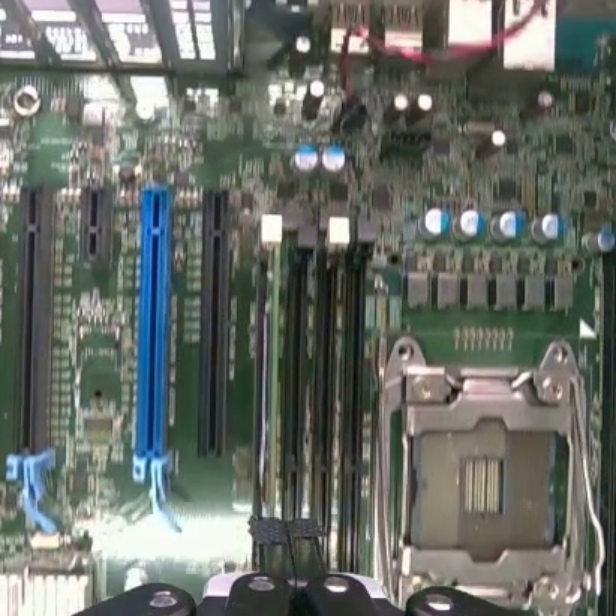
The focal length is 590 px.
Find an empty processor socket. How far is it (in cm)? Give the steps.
Location: (483, 475)
Edges: (401, 488), (585, 471)
Size in the image = sqrt((585 - 401)^2 + (488 - 471)^2) = 185 px
True size: about 6.7 cm
Depth = focal length * true size / size in the image = 590 * 6.7 / 185 = 21.4 cm
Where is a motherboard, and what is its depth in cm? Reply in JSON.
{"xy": [110, 340], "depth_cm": 20.5}
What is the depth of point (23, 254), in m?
0.20
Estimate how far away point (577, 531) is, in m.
0.21
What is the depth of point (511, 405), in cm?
20.2
